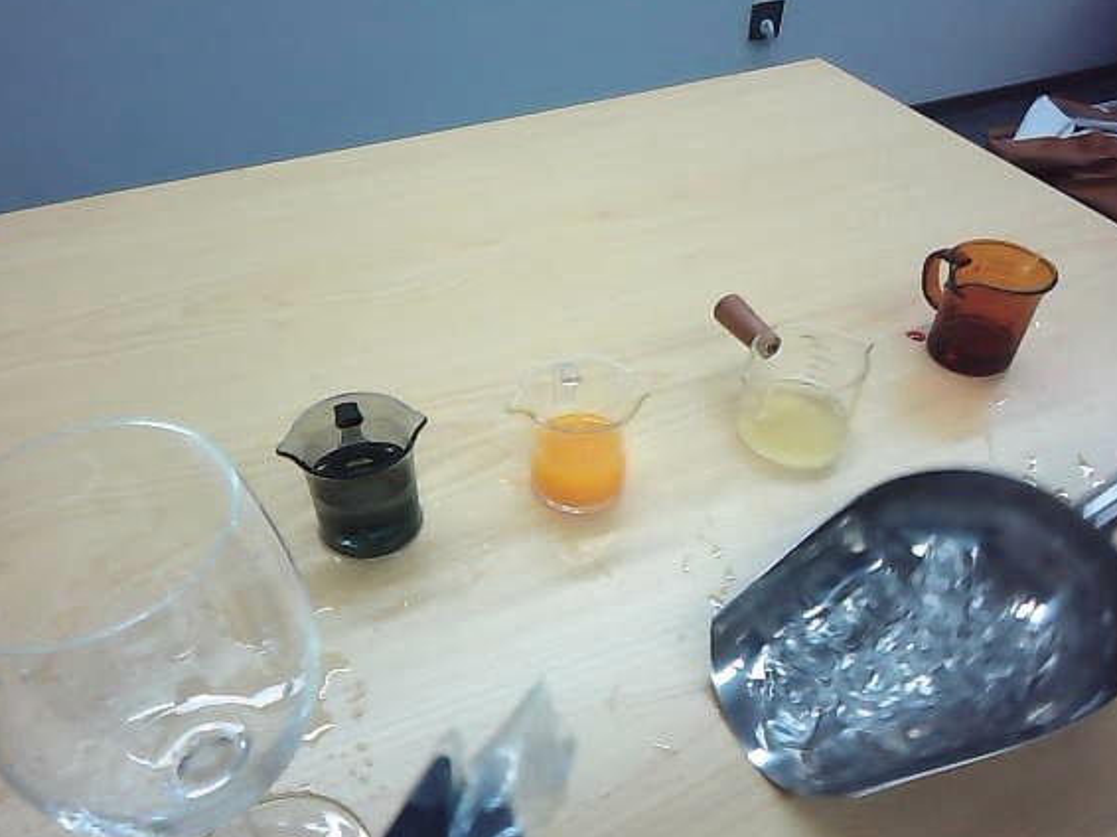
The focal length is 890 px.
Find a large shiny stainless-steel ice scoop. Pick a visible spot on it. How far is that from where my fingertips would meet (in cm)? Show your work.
Where the fingertips would meet: pixel (459, 794), depth ≈ 9.5 cm
Large shiny stainless-steel ice scoop: pixel (958, 614), depth ≈ 37.0 cm
Ahead = object depth - fingertip depth = 37.0 - 9.5 = 27.5 cm
Right of the fingertips ≈ 17.8 cm
Down from the fingertips ≈ 3.6 cm
Distance = sqrt(ahead^2 + right^2 + down^2) = sqrt(27.5^2 + 17.8^2 + 3.6^2) = 33.0 cm
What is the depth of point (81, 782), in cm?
19.4
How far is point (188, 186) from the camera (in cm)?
71.3
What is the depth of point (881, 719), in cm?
35.2
